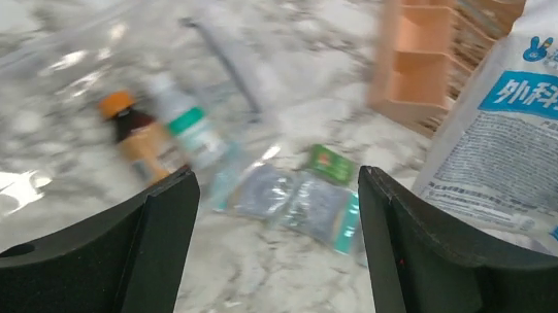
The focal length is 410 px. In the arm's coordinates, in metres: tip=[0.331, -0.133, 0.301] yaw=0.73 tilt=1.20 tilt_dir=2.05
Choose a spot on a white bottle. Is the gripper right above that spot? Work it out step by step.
White bottle: at (179, 111)
Spot straight below the gripper: (124, 210)
Offset right in the picture ≈ 0.033 m
Offset up in the picture ≈ 0.091 m
Picture right, in the arm's axes = (cos(yaw), sin(yaw)) = (cos(0.73), sin(0.73)) = (0.745, 0.667)
Picture up, in the arm's axes = (-sin(yaw), cos(yaw)) = (-0.667, 0.745)
Move = offset right · picture right + offset up · picture up = 0.033 · (0.745, 0.667) + 0.091 · (-0.667, 0.745) = (-0.036, 0.090) m
Goal = tip + move = (0.331, -0.133) + (-0.036, 0.090) = (0.295, -0.043) m
Distance to move = √((-0.036)² + 0.090²) = 0.097 m
Lined up (within 0.02 m)? 0.097 ≥ 0.02, so no
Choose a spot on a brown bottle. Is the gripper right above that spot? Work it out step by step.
Brown bottle: at (144, 142)
Spot straight below the gripper: (124, 210)
Offset right in the picture ≈ 0.003 m
Offset up in the picture ≈ 0.058 m
Picture right, in the arm's axes = (cos(yaw), sin(yaw)) = (cos(0.73), sin(0.73)) = (0.745, 0.667)
Picture up, in the arm's axes = (-sin(yaw), cos(yaw)) = (-0.667, 0.745)
Move = offset right · picture right + offset up · picture up = 0.003 · (0.745, 0.667) + 0.058 · (-0.667, 0.745) = (-0.036, 0.045) m
Goal = tip + move = (0.331, -0.133) + (-0.036, 0.045) = (0.295, -0.088) m
Distance to move = √((-0.036)² + 0.045²) = 0.058 m
Lined up (within 0.02 m)? 0.058 ≥ 0.02, so no
